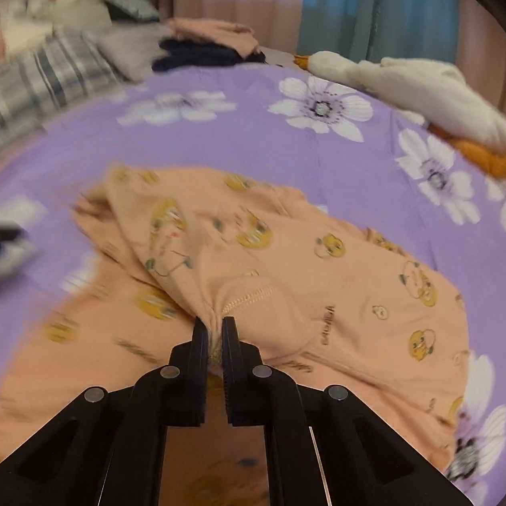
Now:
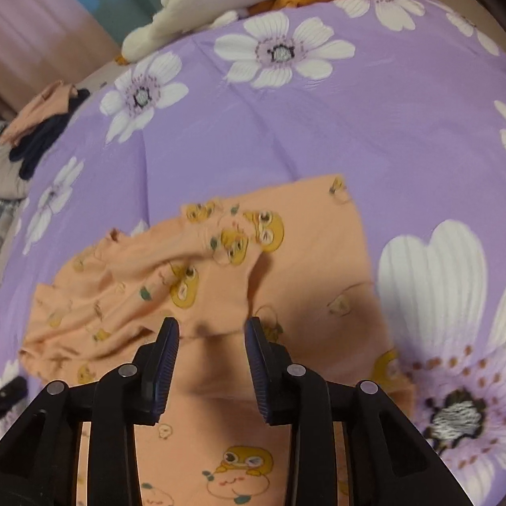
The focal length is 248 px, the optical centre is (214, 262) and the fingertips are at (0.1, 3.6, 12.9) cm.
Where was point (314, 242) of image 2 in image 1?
[448, 318]
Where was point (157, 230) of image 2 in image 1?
[345, 226]
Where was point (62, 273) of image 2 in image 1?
[192, 173]
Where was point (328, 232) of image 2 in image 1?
[454, 318]
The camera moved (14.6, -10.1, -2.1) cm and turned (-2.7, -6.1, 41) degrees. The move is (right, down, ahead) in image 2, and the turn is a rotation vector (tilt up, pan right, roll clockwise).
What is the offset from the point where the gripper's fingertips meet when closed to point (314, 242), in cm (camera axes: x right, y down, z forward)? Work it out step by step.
Match in image 1: (448, 318)
Lens distortion: too large to triangulate
Depth ≈ 14.1 cm
Right of the camera ≈ 6.1 cm
Down from the camera ≈ -1.2 cm
Offset = (right, down, depth) - fingertips = (6.1, -1.2, 14.1) - (0.1, 3.6, 12.9) = (6.0, -4.8, 1.2) cm
Would closing now pinch that exact spot? no
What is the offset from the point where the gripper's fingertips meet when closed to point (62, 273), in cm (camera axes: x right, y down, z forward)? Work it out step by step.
Match in image 1: (192, 173)
Lens distortion: too large to triangulate
Depth ≈ 29.1 cm
Right of the camera ≈ -20.5 cm
Down from the camera ≈ 1.5 cm
Offset = (right, down, depth) - fingertips = (-20.5, 1.5, 29.1) - (0.1, 3.6, 12.9) = (-20.6, -2.1, 16.2) cm
Would closing now pinch that exact spot? no
